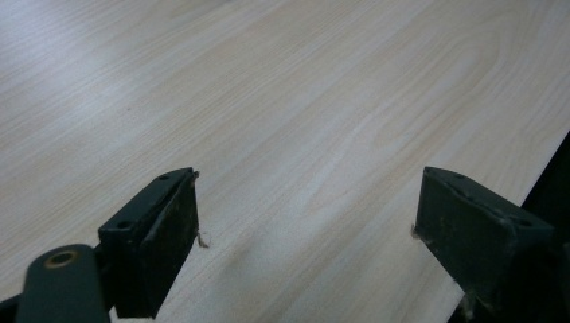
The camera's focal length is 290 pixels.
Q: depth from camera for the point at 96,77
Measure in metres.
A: I'd say 0.18 m.
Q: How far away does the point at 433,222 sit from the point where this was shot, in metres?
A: I'd estimate 0.09 m.
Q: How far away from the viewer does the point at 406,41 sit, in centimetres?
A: Estimated at 19 cm.
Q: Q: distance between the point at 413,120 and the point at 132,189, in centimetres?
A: approx 15 cm
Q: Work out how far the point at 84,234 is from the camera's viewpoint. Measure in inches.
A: The camera is 5 in from the point at 84,234.
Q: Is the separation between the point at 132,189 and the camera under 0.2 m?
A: Yes
